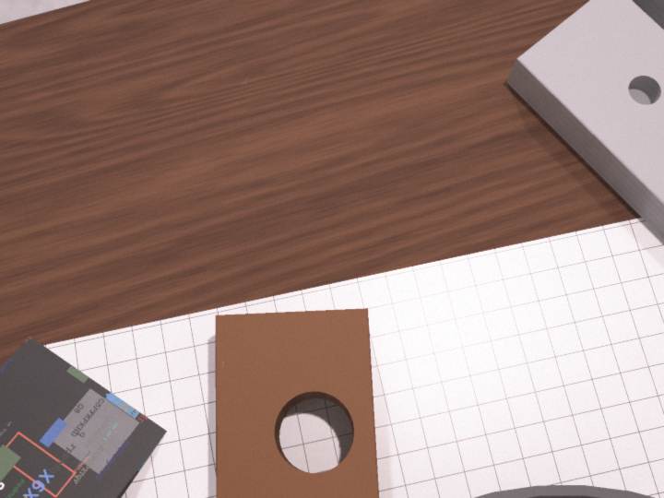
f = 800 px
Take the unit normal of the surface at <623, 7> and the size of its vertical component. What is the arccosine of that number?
0 deg
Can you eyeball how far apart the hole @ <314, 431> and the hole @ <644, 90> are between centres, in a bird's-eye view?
7.7 inches
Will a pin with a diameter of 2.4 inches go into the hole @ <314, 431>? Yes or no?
no
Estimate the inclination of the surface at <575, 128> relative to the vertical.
0 deg
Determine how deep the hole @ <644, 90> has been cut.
0.4 inches
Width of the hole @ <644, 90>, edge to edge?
0.5 inches
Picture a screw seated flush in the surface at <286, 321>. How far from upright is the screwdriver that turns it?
0 deg
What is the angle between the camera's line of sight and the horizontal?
74 deg
